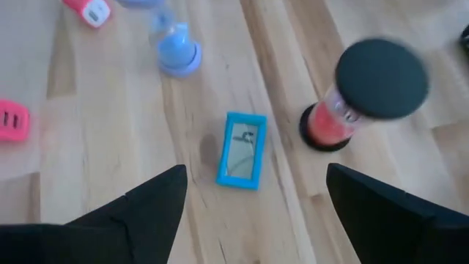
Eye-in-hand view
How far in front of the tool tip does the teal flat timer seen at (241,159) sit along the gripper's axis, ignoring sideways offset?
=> 8 centimeters or so.
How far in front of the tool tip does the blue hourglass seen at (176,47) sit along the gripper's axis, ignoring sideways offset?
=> 12 centimeters or so.
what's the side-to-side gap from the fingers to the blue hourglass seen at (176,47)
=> 7 centimeters to the left.
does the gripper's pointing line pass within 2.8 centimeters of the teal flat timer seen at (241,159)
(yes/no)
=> No.
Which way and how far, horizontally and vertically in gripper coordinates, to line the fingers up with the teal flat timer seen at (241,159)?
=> It's 1 centimeter to the left and 4 centimeters down.
